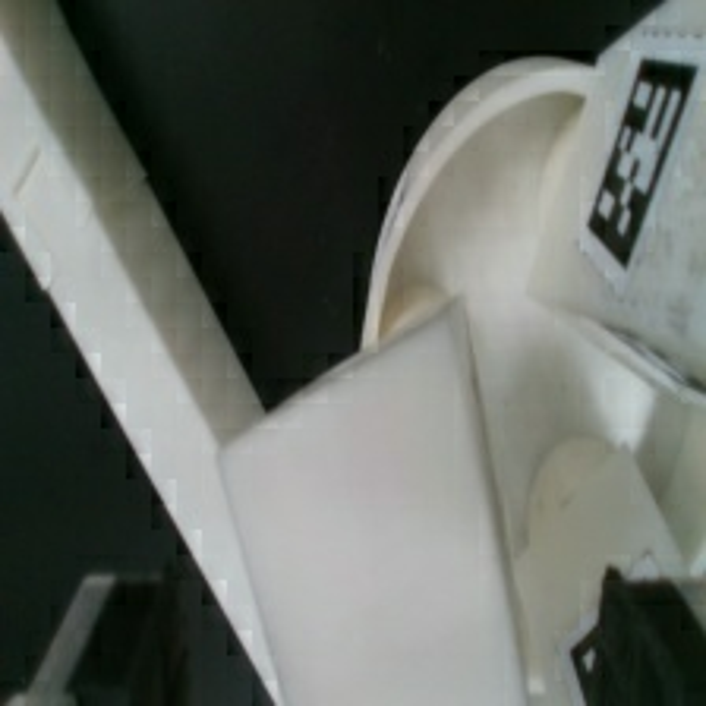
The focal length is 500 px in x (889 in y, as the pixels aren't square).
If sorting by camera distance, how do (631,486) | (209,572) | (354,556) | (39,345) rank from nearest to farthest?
(354,556), (631,486), (209,572), (39,345)

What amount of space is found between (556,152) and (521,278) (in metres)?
0.022

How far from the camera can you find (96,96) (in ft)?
0.503

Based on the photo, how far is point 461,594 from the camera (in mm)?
69

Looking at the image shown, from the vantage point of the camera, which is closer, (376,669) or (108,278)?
(376,669)

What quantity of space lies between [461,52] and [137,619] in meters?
0.121

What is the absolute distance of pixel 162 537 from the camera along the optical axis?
185 mm

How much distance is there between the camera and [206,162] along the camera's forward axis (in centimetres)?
15.9

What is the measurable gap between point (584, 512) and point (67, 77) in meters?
0.160

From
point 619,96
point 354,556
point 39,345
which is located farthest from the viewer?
point 39,345

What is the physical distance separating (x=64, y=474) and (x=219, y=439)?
79 millimetres

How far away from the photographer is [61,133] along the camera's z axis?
0.133 metres

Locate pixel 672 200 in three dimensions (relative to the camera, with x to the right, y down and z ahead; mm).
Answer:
(49, -13, 78)

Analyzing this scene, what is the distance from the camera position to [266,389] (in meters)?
0.172

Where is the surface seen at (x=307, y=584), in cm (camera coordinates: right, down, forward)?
(-0.7, 1.9, 7.1)

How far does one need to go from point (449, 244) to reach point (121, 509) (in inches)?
5.15

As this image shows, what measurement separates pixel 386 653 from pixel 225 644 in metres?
0.139

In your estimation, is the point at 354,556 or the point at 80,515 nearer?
the point at 354,556

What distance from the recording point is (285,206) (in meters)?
0.160

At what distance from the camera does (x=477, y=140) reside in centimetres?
13.6

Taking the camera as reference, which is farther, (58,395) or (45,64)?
(58,395)

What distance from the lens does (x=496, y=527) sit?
68mm

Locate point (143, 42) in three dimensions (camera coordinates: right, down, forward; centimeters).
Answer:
(-6.6, -5.3, 15.4)
